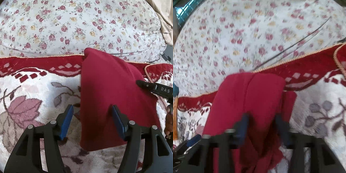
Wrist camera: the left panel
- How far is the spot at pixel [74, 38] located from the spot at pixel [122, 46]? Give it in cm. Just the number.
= 24.6
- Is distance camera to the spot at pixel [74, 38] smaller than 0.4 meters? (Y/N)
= Y
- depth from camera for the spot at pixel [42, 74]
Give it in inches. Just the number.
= 8.5
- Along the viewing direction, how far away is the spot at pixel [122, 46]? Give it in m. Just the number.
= 0.354
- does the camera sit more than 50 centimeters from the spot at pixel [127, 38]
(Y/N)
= N
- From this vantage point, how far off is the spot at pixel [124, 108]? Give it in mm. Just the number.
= 124
